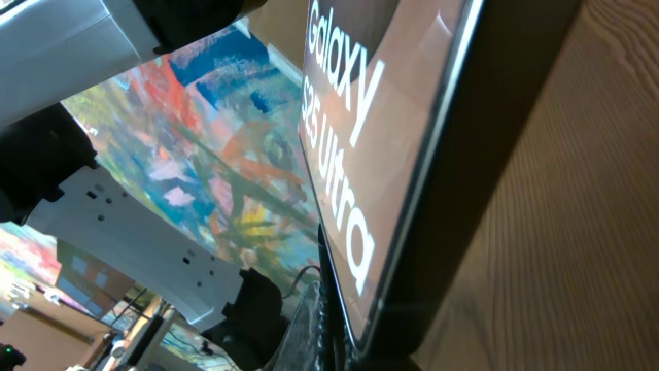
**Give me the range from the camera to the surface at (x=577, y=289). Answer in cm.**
26.0 centimeters

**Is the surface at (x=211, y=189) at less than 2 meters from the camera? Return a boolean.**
true

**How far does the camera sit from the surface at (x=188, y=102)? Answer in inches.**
38.2 inches

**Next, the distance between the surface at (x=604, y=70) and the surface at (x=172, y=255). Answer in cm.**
51.8 centimeters

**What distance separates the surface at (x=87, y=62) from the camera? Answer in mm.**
187 millimeters

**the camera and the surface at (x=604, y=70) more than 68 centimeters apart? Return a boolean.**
false

